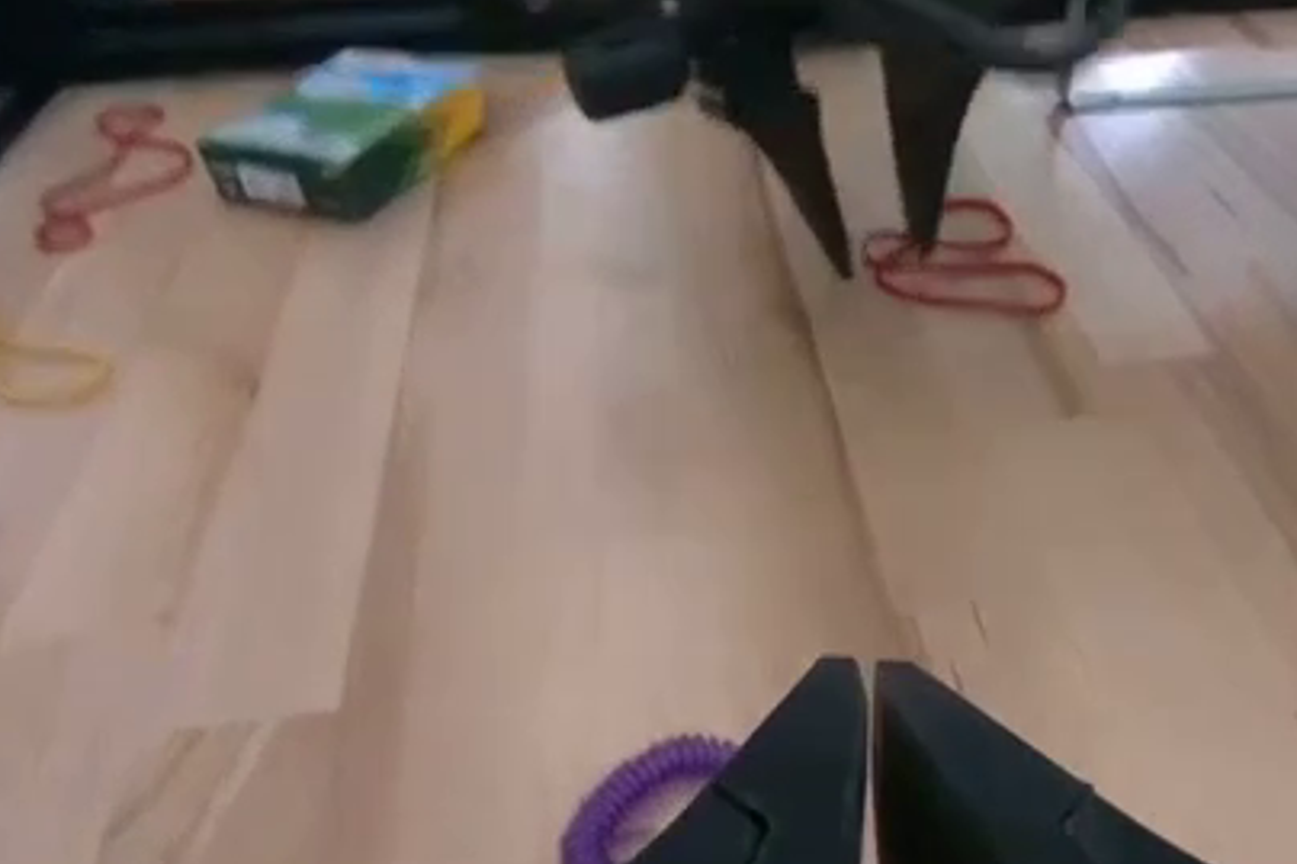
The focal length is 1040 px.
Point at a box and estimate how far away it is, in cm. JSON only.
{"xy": [357, 133], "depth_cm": 41.6}
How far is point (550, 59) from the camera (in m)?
0.540
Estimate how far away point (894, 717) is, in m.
0.089
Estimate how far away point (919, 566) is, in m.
0.281
